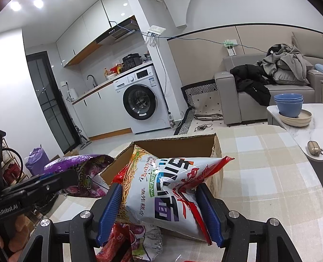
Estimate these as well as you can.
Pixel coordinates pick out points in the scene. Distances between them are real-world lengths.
The spot at <110, 79> lies at a distance from the spot at <201, 32> of about 1.6 m.
Relative to the camera, the spot at <53, 91> sits at a depth of 2.3 m.
The distance from the camera to the spot at <88, 56> is 2.6 m.
The z-distance from the camera to the spot at <62, 83> is 2.4 m.
Relative to the camera, the spot at <110, 79> sits at a depth of 2.2 m.
Given the spot at <251, 233> and the spot at <201, 32>, the farther one from the lens is the spot at <201, 32>.
